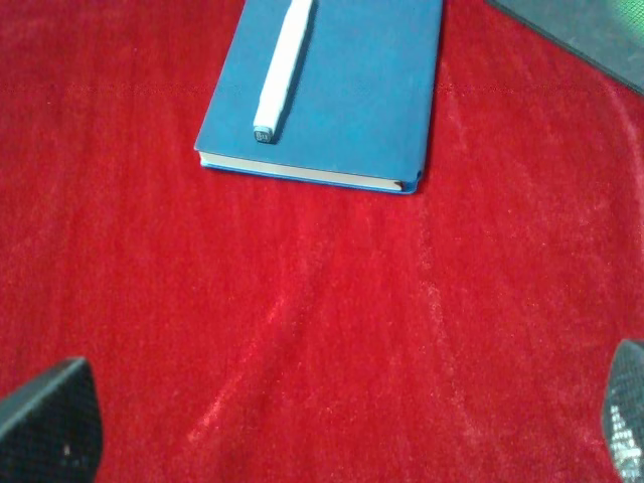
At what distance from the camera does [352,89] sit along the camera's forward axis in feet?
1.481

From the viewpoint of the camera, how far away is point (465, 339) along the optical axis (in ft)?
1.202

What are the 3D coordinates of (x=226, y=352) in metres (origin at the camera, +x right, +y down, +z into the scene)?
(-0.056, 0.068, 0.365)

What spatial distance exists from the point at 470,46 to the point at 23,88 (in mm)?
352

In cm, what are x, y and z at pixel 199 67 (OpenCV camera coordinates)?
(-9.6, -13.4, 48.7)

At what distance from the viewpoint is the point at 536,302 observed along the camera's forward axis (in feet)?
1.241

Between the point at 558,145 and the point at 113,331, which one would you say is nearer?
the point at 113,331

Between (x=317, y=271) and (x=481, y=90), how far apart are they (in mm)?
199

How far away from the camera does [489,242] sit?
0.401 m

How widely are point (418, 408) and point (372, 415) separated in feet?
0.085

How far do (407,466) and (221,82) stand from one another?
293 millimetres

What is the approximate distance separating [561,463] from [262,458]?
6.32 inches

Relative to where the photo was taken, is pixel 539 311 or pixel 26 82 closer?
pixel 539 311

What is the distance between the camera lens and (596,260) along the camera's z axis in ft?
1.289

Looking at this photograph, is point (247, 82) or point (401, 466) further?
point (247, 82)

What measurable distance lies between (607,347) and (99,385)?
0.297 metres

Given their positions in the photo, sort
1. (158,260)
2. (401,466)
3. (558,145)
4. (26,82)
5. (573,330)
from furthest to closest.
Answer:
(26,82) > (558,145) > (158,260) > (573,330) > (401,466)

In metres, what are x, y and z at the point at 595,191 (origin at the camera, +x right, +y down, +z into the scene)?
(0.186, -0.031, 0.420)

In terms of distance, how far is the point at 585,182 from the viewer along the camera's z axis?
0.424m

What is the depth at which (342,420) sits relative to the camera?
0.343m

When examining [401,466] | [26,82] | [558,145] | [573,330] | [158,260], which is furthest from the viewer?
[26,82]

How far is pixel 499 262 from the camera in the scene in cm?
39.3

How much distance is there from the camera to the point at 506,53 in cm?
48.9
